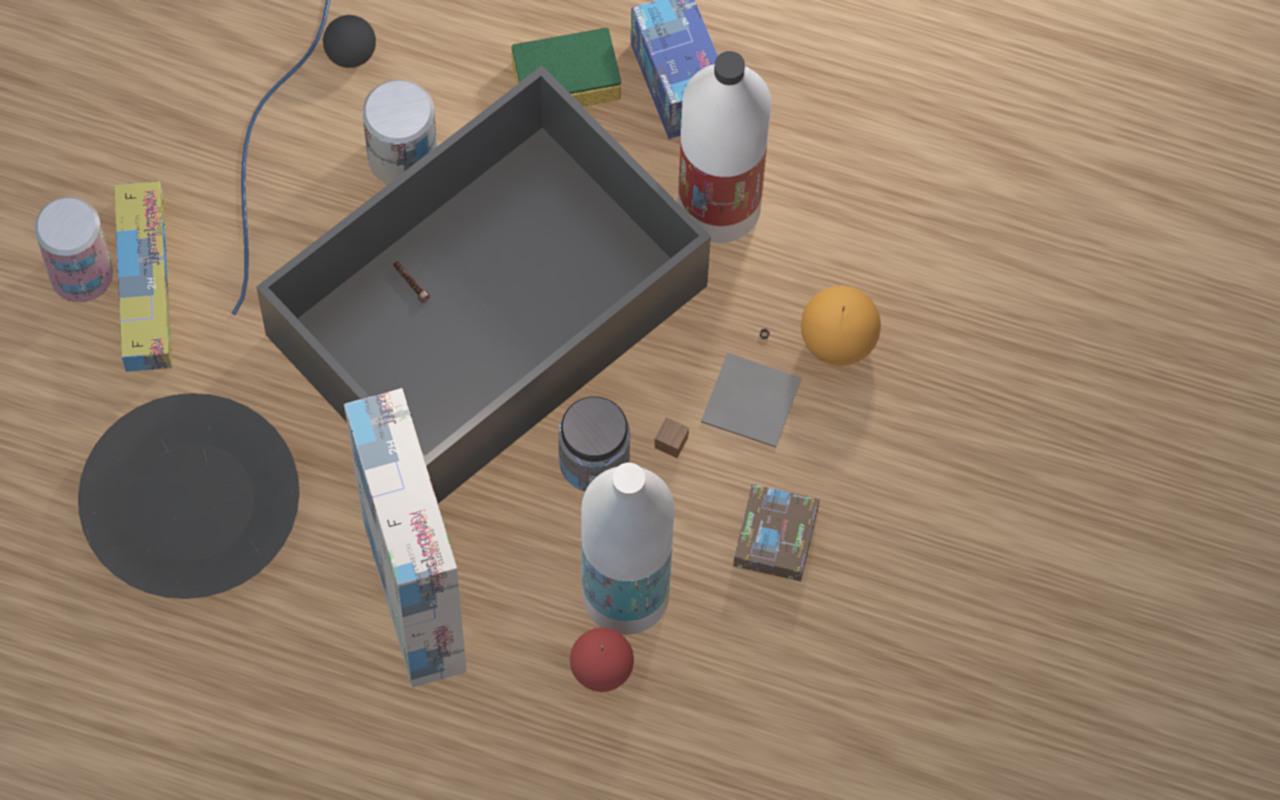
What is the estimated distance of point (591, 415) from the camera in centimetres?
368.2

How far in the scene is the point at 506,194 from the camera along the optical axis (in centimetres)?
387.9

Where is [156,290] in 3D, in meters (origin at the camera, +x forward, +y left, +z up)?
(3.791, 0.496, 0.112)

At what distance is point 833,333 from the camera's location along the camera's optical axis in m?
3.749

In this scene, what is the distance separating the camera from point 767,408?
378.6 centimetres

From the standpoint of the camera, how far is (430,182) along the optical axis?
380.4 cm

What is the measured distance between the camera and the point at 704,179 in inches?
147.15

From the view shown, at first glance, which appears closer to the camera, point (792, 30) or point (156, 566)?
point (156, 566)

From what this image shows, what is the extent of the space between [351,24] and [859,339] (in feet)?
2.101

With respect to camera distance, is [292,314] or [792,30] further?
[792,30]

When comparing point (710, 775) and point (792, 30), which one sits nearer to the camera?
point (710, 775)

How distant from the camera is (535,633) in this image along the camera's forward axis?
12.112 feet

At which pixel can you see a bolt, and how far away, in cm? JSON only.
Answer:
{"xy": [411, 282], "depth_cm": 382.8}

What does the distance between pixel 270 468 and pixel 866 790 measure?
0.684m

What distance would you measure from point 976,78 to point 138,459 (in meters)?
0.976

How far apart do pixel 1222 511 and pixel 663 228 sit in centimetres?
63.9

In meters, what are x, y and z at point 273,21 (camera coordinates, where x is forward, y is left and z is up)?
(3.960, 0.393, 0.406)

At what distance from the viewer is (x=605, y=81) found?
389.1 centimetres

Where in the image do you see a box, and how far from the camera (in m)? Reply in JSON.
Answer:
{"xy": [670, 53], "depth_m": 3.859}
